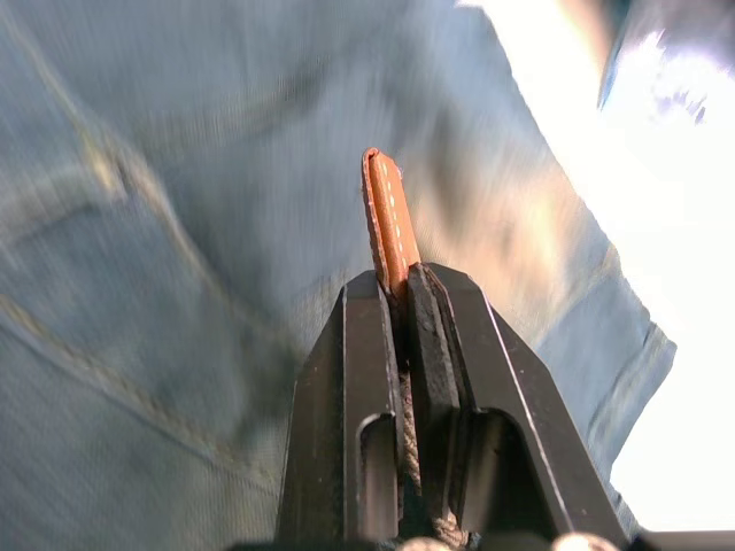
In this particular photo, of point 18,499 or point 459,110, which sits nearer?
point 18,499

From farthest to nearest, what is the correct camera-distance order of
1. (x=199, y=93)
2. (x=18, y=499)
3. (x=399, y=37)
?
(x=399, y=37)
(x=199, y=93)
(x=18, y=499)

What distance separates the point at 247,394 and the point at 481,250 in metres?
0.156

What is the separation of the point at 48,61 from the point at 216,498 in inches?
5.69

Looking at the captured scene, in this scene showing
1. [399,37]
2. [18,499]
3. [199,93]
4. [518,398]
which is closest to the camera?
[518,398]

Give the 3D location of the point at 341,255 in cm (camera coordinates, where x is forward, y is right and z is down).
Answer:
(19.2, -1.1, -0.7)

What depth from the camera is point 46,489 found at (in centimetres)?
11.7

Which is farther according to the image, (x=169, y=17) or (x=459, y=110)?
(x=459, y=110)

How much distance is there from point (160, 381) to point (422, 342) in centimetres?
9.8

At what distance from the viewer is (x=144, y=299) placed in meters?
0.135

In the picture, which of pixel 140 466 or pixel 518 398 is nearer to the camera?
pixel 518 398

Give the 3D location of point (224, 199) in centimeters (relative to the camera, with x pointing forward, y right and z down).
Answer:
(16.3, -5.1, -2.7)

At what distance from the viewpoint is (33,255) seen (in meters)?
0.121

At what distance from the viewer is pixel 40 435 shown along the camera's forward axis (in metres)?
0.118

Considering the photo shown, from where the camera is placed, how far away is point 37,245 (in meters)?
0.122

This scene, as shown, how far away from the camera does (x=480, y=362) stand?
0.064m

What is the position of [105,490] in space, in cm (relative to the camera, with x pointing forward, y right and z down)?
(12.4, -7.3, 6.0)

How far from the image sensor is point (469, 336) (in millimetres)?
68

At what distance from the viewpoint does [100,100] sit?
0.471 ft

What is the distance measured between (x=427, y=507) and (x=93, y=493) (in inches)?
4.09

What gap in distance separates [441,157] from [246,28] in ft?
0.389

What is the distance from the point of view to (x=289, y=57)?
0.684ft
